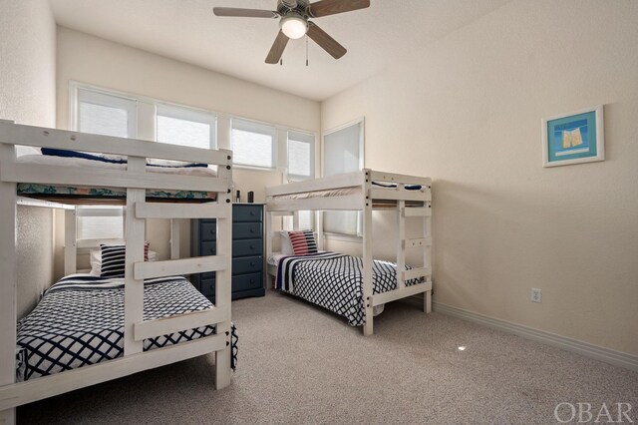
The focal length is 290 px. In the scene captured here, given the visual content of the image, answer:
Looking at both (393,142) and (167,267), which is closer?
(167,267)

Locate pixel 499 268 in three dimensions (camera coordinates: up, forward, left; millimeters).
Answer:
(-487, 2520, -1564)

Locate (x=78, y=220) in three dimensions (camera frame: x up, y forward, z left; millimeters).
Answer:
(-85, 2932, 2422)

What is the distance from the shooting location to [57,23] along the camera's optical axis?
111 inches

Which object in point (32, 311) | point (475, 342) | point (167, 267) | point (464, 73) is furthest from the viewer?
point (464, 73)

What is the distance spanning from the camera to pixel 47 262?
2.48 m

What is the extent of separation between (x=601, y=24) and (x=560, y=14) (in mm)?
292

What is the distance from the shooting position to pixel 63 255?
9.37 ft

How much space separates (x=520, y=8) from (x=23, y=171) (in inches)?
134

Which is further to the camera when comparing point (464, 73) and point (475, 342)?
point (464, 73)

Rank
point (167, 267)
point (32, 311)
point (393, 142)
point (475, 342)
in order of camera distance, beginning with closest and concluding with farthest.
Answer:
1. point (167, 267)
2. point (32, 311)
3. point (475, 342)
4. point (393, 142)

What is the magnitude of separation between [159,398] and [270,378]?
582 millimetres

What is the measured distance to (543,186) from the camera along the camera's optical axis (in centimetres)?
226

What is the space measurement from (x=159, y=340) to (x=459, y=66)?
3.29 meters

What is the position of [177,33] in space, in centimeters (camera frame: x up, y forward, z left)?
(180, 293, 142)

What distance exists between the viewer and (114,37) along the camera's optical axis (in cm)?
301

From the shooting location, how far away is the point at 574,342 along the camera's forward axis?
2094 mm

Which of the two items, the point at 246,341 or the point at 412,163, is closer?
the point at 246,341

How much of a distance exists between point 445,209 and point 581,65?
146cm

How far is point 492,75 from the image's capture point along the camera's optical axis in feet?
8.47

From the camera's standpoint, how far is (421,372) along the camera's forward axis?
1.78m

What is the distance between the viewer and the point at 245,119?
3965 millimetres

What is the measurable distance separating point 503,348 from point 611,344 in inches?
25.1
